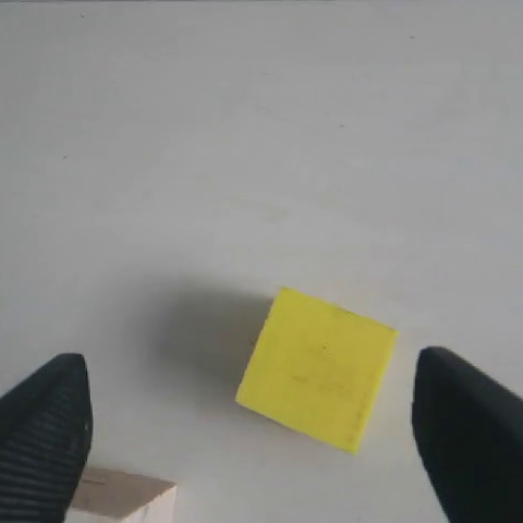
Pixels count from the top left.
Q1. Relative to my fingertips, how far to the side is the yellow cube located at (x=314, y=375)? Roughly is fine.
A1. 3 cm to the right or so.

Q2. Is the yellow cube located at (x=314, y=375) beyond where the jaws end up after a 20 cm advance along their pointing direction? Return a boolean.
A2. False

